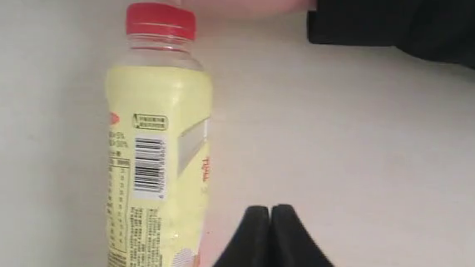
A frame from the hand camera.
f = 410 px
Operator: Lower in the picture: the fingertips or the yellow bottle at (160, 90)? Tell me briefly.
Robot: The fingertips are lower in the picture.
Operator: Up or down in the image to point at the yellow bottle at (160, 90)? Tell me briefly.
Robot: Shift up, then it points at the yellow bottle at (160, 90).
